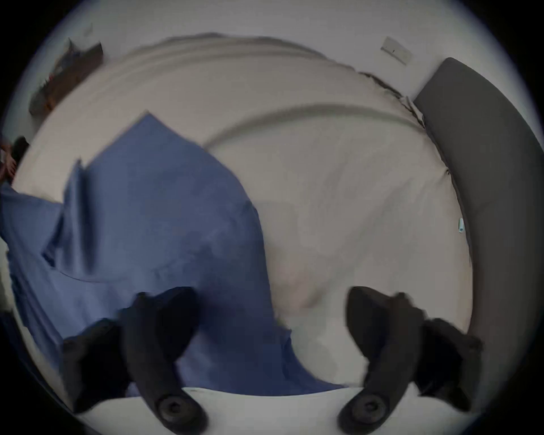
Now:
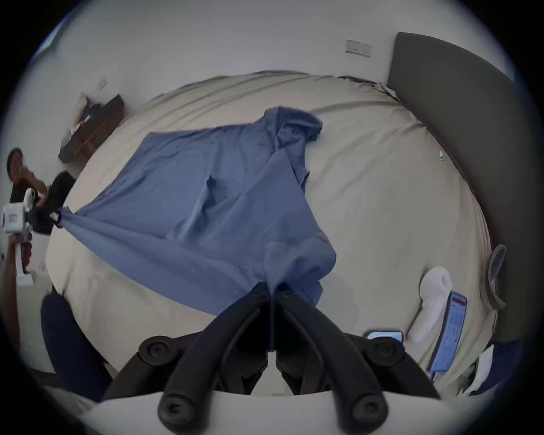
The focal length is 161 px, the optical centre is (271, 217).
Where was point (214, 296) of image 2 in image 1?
out of view
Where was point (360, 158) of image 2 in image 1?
[390, 248]
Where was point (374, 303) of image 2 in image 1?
out of view
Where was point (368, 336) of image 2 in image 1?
out of view
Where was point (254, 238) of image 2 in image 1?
out of view
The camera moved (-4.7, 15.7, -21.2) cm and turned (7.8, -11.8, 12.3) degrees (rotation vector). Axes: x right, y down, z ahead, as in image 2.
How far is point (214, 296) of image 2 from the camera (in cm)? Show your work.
Same point in image 1: out of view, so can't triangulate
Estimated depth ≈ 20.3 cm
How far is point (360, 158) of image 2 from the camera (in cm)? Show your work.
Same point in image 1: (390, 248)
Lens distortion: too large to triangulate
Estimated depth ≈ 32.1 cm
